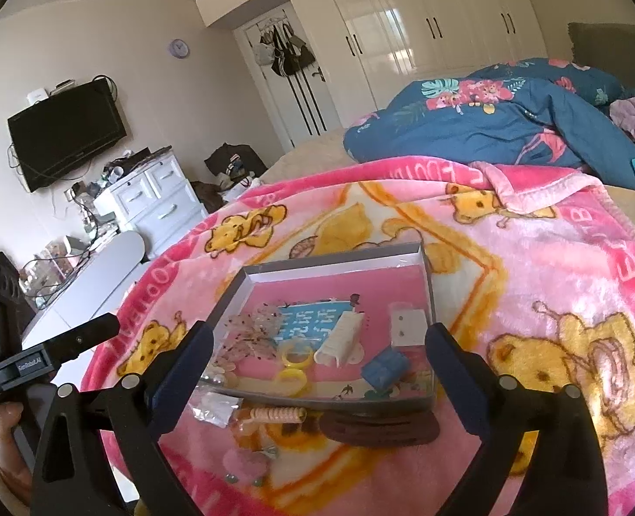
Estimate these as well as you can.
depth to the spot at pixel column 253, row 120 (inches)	112.2
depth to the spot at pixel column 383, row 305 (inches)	13.2
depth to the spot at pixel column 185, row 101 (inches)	73.8
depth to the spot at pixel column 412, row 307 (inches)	12.3
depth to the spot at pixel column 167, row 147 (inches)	54.9
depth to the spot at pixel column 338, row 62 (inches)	82.6
